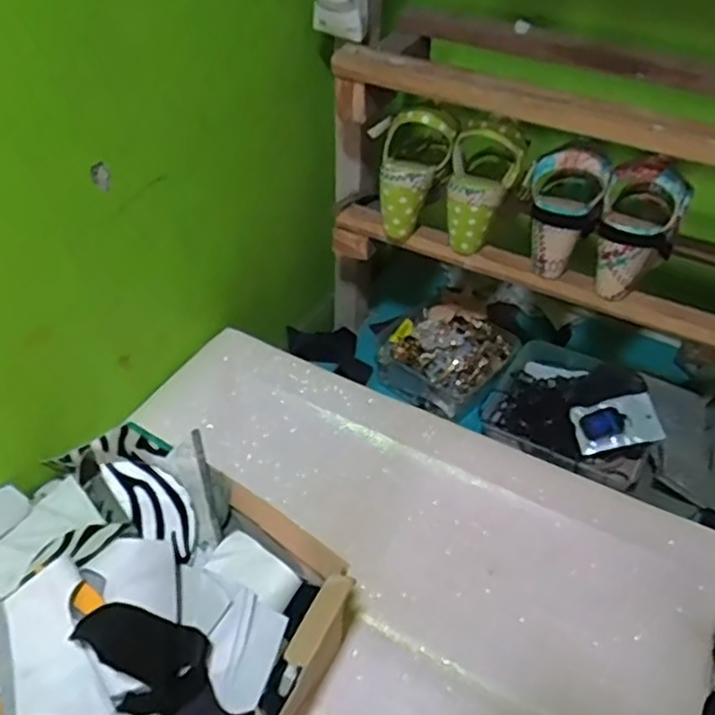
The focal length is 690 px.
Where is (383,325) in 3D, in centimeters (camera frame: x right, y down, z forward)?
(4.1, -5.0, 108.3)

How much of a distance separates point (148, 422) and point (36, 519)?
189 mm

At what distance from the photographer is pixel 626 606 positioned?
61.0 cm

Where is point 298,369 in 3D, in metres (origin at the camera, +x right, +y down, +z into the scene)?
(-0.068, 0.014, 0.797)

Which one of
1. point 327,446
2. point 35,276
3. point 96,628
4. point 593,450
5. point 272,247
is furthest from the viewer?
point 272,247

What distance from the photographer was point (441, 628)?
616 millimetres

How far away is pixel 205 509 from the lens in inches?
22.65

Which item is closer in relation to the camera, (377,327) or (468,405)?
(468,405)

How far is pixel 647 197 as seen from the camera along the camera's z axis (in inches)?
31.43

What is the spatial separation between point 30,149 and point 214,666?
1.324 feet

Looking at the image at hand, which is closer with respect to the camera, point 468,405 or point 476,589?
point 476,589

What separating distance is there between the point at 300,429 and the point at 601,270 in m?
0.36

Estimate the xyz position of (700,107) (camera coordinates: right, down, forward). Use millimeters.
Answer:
(380, -278, 769)

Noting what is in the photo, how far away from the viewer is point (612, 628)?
60.1cm

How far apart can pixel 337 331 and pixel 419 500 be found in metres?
0.40

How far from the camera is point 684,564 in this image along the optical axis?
0.63 m

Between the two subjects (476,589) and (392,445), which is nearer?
(476,589)

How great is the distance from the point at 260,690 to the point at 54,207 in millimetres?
404

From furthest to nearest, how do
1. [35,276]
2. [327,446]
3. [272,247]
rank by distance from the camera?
[272,247] → [327,446] → [35,276]

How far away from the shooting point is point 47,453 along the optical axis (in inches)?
26.29

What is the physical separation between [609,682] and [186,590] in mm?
354

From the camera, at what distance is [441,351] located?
94.3 cm

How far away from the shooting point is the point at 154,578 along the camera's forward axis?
1.628ft
